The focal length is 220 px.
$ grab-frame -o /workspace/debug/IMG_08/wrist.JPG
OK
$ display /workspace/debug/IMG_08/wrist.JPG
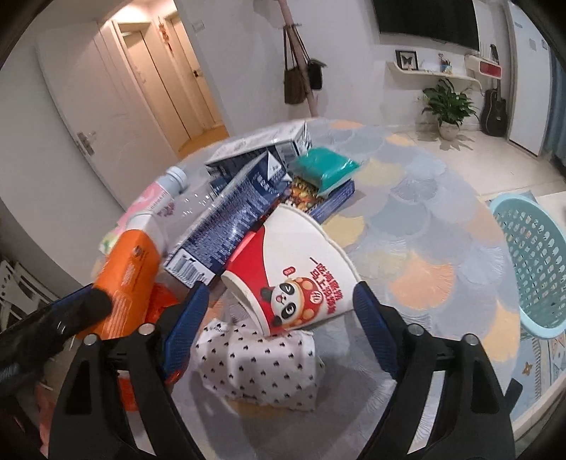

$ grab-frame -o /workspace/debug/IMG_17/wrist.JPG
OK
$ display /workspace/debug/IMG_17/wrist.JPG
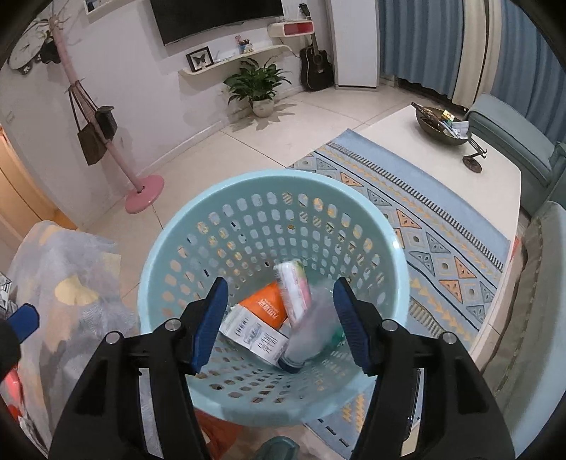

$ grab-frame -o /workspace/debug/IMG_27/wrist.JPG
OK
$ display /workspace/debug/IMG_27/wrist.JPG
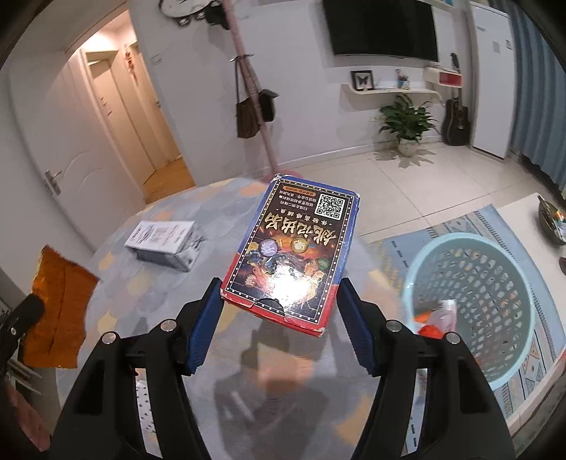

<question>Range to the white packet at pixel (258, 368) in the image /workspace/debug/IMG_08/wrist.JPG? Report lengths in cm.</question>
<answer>11.4 cm</answer>
